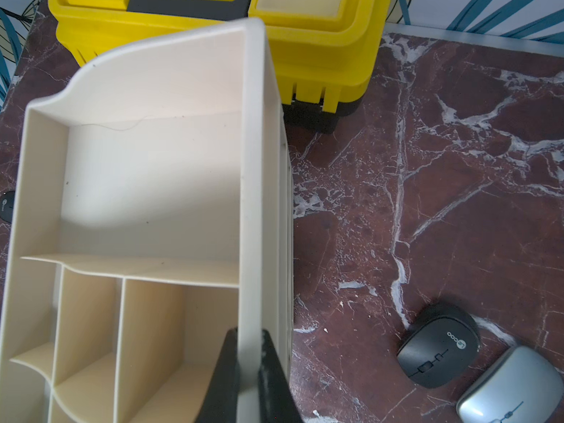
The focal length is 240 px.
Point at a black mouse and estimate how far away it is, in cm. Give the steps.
Position in the image: (438, 349)
Opposite edges: (416, 382), (463, 311)
Size in pixels = √((463 − 416)² + (382 − 311)²) = 85 px
True size ≈ 9.9 cm
Distance = focal length × true size / size in pixels = 240 × 9.9 / 85 = 28.0 cm
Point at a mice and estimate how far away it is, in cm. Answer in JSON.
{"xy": [517, 392], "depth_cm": 26.8}
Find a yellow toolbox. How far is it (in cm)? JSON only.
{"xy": [325, 26], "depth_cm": 19.7}
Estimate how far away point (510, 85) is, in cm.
31.6
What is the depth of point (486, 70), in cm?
32.4
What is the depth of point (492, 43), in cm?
32.9
